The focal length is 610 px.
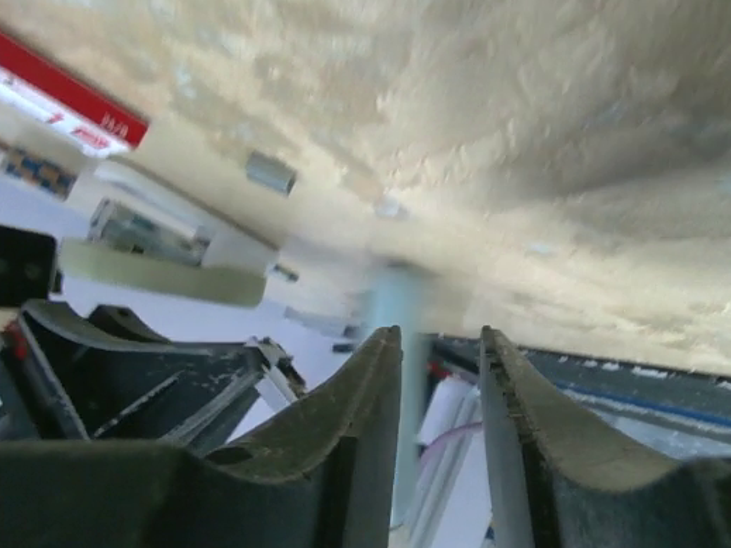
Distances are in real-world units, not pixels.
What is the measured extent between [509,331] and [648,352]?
91mm

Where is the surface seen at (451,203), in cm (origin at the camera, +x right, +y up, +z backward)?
(2.3, 1.9, -16.4)

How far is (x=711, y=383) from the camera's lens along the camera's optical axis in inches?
8.98

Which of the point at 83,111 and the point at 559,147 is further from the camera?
the point at 83,111

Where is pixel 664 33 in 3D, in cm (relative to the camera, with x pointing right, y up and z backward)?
(3.8, 3.0, -7.2)

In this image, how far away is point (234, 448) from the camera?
0.080 metres

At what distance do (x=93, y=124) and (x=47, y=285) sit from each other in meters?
0.181

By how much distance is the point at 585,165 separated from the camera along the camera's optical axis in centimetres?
11.3

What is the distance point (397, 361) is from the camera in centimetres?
13.3

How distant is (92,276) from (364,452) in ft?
0.780

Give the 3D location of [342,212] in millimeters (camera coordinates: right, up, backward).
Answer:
(-7, 22, -219)

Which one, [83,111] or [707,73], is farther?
[83,111]

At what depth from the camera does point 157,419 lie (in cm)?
28.6

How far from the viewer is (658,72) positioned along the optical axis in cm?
7.9

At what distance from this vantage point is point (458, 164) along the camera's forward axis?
138mm

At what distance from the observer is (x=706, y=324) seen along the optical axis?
6.74 inches

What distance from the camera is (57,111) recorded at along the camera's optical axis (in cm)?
19.8

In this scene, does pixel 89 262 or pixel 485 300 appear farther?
pixel 89 262

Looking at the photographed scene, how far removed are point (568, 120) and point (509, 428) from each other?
0.172 feet

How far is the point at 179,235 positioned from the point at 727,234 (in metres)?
0.262

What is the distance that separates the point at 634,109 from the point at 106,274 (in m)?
0.257

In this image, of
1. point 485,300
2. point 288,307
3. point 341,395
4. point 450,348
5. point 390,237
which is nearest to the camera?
point 341,395

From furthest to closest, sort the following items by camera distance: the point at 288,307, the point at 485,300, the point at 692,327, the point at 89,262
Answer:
1. the point at 288,307
2. the point at 89,262
3. the point at 485,300
4. the point at 692,327
